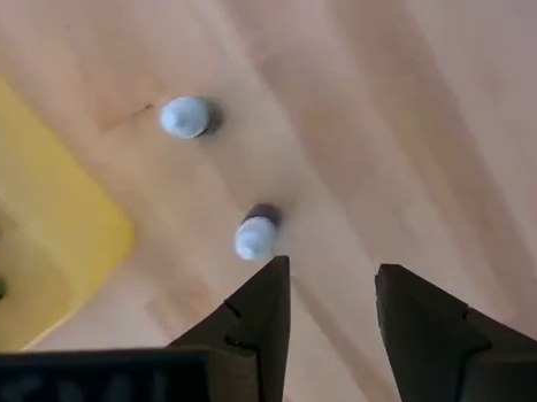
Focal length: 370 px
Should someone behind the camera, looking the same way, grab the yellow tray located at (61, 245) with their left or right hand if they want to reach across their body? Right
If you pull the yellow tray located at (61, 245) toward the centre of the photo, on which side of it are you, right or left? Right
